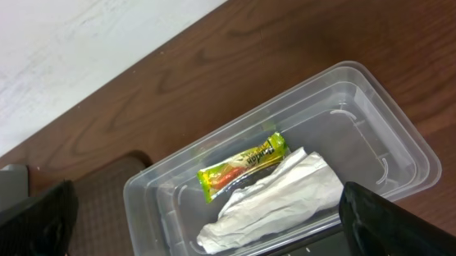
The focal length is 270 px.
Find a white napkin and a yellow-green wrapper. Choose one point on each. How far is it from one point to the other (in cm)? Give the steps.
White napkin: pixel (268, 207), depth ~ 33.0 cm
Yellow-green wrapper: pixel (262, 156), depth ~ 35.4 cm
Gap in the image plane ~ 5.9 cm
Depth gap = 35.4 - 33.0 = 2.4 cm
Straight-line distance = sqrt(gap in the image plane**2 + depth gap**2) = sqrt(5.9**2 + 2.4**2) = 6.4 cm
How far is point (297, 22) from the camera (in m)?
0.42
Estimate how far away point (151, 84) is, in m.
0.52
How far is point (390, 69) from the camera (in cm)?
33.7
